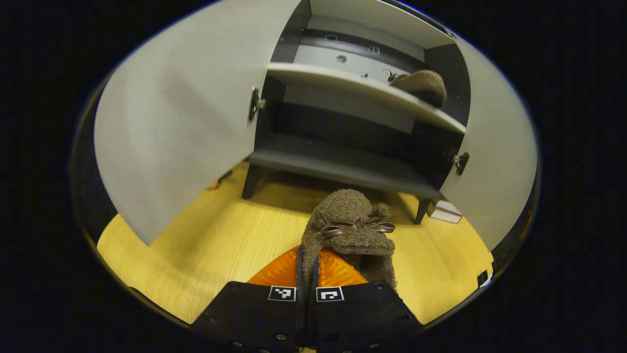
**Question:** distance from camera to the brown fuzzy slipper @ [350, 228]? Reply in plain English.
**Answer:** Depth: 12.3 cm.

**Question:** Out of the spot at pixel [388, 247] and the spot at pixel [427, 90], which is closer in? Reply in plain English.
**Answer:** It looks like the spot at pixel [388, 247] is nearer.

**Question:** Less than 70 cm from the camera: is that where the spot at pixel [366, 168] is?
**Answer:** Yes

